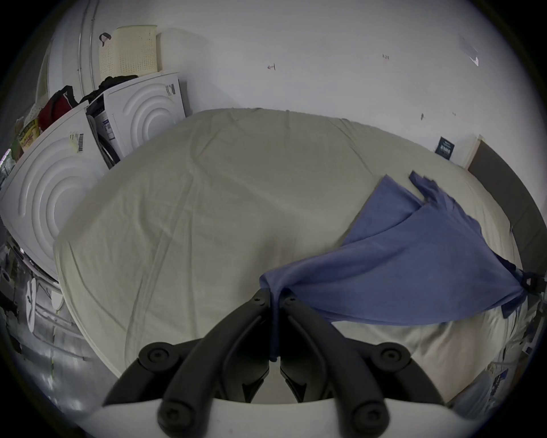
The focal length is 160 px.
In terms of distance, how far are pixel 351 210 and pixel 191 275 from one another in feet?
0.877

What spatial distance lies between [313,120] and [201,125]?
1.607 feet

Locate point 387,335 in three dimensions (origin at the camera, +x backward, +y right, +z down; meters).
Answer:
(-0.132, 0.139, 0.142)

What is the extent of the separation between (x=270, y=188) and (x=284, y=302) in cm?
22.9

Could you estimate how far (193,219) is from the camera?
0.244 meters

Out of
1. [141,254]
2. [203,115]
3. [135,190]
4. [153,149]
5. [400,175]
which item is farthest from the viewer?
[203,115]

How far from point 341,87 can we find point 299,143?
2.161ft

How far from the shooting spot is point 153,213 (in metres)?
0.254

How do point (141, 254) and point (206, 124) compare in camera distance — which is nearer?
point (141, 254)

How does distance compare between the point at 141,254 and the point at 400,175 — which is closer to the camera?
the point at 141,254

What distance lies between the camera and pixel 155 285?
171 millimetres

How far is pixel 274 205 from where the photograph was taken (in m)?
0.264

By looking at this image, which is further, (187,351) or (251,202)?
(251,202)

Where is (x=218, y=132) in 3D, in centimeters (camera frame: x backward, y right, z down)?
(-49.7, -19.3, -30.8)

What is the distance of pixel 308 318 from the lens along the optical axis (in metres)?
0.069

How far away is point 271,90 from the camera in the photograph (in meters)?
0.774

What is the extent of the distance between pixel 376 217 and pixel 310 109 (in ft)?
2.869

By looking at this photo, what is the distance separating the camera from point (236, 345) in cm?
5.2

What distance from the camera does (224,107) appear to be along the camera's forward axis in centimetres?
90.7

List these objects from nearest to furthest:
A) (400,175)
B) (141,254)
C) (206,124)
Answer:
(141,254) < (400,175) < (206,124)

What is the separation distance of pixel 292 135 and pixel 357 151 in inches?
8.28

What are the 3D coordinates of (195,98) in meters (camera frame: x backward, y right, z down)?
(-0.873, -0.569, -0.881)

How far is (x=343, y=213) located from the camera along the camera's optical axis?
0.254 meters
